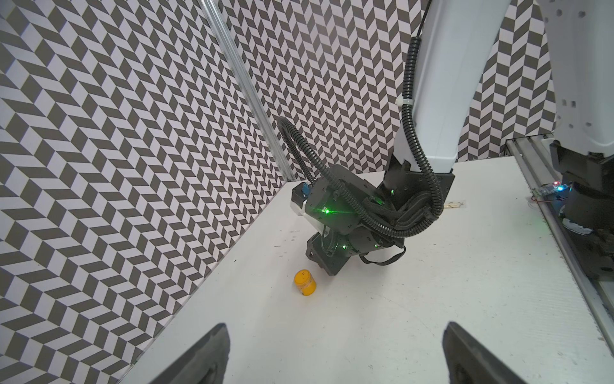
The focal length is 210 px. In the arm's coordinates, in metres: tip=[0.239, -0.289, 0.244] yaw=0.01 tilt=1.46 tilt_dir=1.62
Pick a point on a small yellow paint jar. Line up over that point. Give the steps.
Small yellow paint jar: at (303, 279)
Where the gripper would land: below the image
Error right in the image: about -0.116 m
Error up in the image: about 0.206 m
Image right, in the arm's axes = (cos(yaw), sin(yaw)) = (cos(0.01), sin(0.01)) = (1.000, 0.010)
Image up, in the arm's axes = (-sin(yaw), cos(yaw)) = (-0.010, 1.000)
Move = error right * image right + error up * image up = -0.116 * (1.000, 0.010) + 0.206 * (-0.010, 1.000) = (-0.118, 0.205) m
Target = tip + move = (0.239, -0.289) + (-0.118, 0.205) = (0.121, -0.084) m
Length of the move = sqrt((-0.118)^2 + 0.205^2) = 0.237 m
Already lined up (within 0.02 m)? 0.237 >= 0.02, so no
